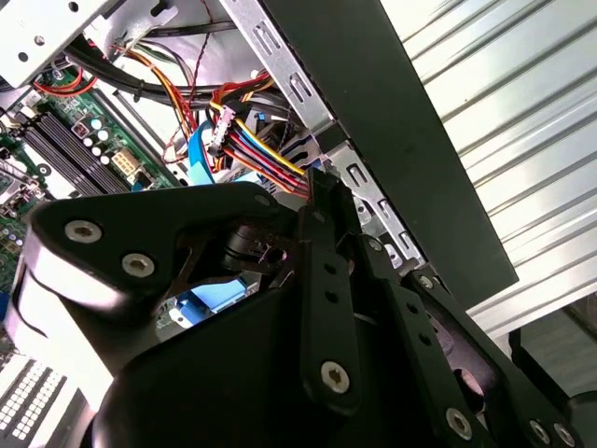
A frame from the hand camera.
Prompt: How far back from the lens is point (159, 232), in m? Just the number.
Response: 0.082

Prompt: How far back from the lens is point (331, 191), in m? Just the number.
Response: 0.148

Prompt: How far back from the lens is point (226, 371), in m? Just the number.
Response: 0.065

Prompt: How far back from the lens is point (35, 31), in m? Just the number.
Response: 0.143

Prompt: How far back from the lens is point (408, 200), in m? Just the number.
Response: 0.174

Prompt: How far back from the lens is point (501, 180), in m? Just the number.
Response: 0.367

